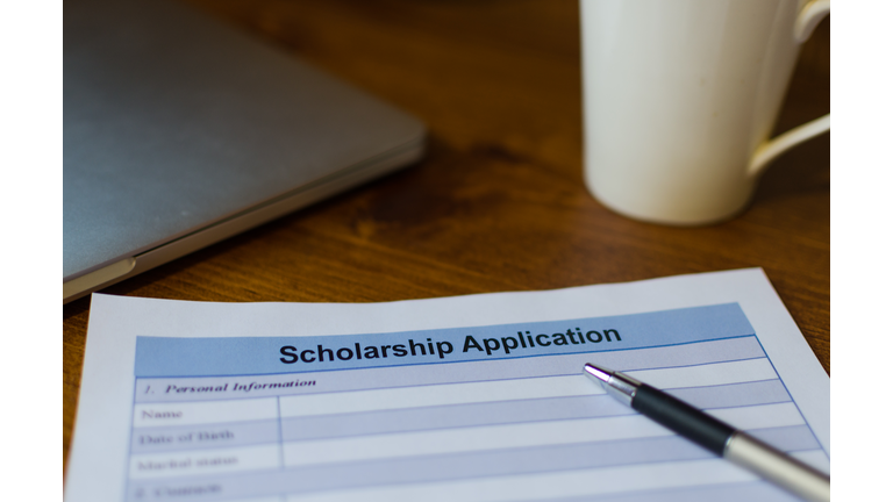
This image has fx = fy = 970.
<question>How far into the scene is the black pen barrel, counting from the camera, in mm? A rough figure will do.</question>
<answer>293 millimeters.</answer>
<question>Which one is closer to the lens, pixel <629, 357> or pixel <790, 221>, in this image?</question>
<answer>Pixel <629, 357>.</answer>
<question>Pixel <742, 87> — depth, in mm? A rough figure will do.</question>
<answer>346 millimeters.</answer>
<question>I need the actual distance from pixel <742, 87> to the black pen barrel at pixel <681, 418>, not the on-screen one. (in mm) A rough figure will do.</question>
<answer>126 millimeters.</answer>
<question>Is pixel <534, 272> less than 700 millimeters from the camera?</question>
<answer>Yes.</answer>
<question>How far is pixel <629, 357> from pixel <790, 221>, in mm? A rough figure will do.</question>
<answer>121 millimeters.</answer>
